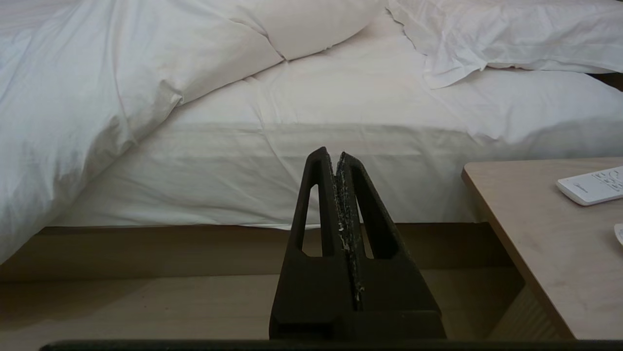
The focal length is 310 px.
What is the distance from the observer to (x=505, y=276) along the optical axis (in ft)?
2.96

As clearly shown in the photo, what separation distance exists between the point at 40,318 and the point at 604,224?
4.028 feet

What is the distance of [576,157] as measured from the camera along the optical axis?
0.58 meters

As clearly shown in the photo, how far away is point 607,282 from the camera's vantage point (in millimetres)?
375

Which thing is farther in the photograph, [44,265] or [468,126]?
[44,265]

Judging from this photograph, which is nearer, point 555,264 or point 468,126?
point 555,264

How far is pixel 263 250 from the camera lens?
2.807 feet

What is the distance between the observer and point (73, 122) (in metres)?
0.48

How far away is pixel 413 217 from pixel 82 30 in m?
0.70

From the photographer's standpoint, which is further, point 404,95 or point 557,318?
point 404,95

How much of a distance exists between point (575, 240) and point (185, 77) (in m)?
0.63

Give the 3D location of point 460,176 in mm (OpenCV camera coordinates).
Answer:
(275, 2, 580)

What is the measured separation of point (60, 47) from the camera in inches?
20.49

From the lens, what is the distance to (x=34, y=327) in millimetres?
798

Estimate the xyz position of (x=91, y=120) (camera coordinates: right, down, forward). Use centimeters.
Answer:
(-34.3, -8.5, 48.3)

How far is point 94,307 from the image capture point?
0.83 meters

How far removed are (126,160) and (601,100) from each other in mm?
880
